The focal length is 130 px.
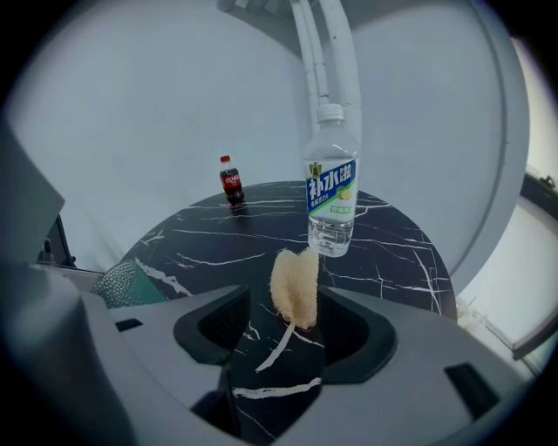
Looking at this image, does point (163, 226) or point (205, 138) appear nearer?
point (163, 226)

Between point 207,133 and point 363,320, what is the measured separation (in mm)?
865

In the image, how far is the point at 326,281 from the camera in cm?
15.7

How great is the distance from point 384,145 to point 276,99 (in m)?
0.671

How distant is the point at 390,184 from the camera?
1.580 ft

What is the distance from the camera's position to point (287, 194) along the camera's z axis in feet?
1.480

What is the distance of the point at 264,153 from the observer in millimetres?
764

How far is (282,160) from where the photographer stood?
83.1 centimetres

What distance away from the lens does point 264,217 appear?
33.1 cm

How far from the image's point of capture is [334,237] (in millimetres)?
169

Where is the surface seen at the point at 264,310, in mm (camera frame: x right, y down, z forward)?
(-19, 103, 135)

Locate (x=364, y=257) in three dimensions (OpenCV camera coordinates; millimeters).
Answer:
(129, 55, 179)

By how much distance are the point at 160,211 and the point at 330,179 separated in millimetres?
900

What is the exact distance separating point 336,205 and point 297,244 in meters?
0.109

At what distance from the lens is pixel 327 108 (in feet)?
0.359

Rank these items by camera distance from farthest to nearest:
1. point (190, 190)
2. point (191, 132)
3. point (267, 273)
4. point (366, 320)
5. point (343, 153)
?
1. point (190, 190)
2. point (191, 132)
3. point (267, 273)
4. point (343, 153)
5. point (366, 320)

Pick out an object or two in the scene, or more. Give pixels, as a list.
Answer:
- sponge (295, 285)

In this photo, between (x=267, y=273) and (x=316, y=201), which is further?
(x=267, y=273)
